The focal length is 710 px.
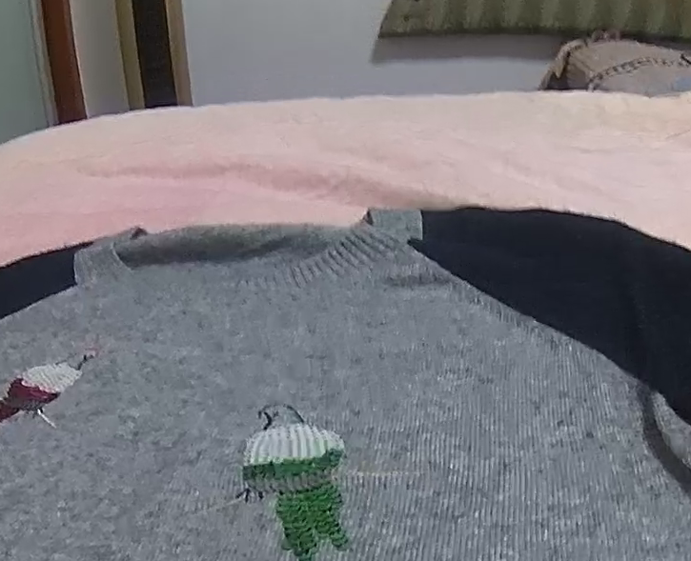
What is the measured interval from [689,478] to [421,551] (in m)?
0.08

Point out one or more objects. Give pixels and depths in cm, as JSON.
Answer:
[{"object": "sweater", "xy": [451, 554], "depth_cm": 18.2}, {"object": "sheet", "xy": [689, 154], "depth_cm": 53.1}]

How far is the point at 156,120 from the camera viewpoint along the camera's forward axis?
782mm

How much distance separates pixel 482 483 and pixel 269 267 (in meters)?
0.17

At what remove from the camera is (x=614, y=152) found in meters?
0.54

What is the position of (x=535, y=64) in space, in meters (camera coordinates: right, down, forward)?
(0.394, -0.492, 1.500)

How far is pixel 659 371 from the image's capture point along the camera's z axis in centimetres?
23.9

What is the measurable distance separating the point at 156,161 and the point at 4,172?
8.50 inches

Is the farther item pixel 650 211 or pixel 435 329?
pixel 650 211

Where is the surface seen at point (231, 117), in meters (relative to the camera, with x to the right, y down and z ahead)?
(-0.126, -0.176, 0.750)

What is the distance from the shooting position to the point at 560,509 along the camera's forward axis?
0.627 feet

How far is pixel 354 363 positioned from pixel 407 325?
0.03 metres

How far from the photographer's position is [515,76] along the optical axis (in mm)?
1521

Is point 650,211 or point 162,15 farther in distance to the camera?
point 162,15

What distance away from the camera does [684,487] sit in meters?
0.19

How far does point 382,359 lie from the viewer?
0.26m

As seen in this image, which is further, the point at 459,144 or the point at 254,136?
the point at 254,136

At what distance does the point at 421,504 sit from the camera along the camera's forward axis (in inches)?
7.88
